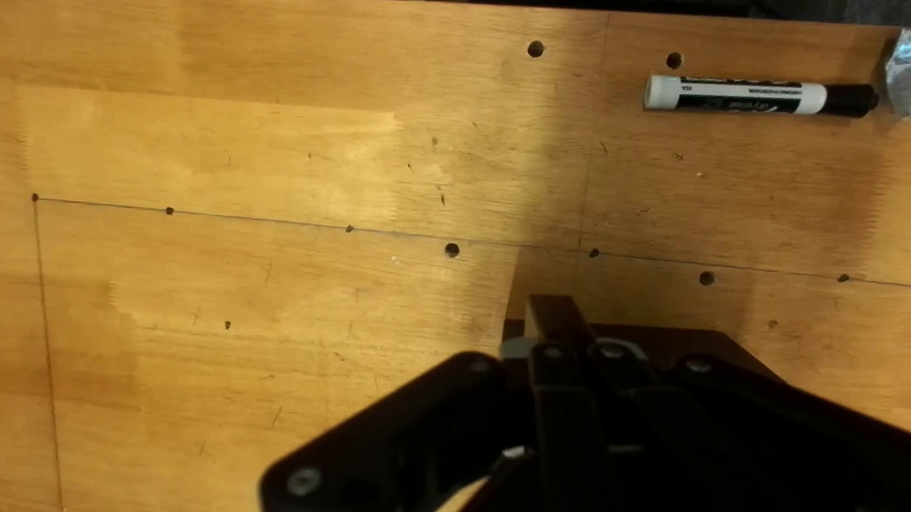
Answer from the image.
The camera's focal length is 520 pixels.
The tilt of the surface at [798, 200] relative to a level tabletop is 0°.
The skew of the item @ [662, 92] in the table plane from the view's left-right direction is 3°.
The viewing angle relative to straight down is 12°.
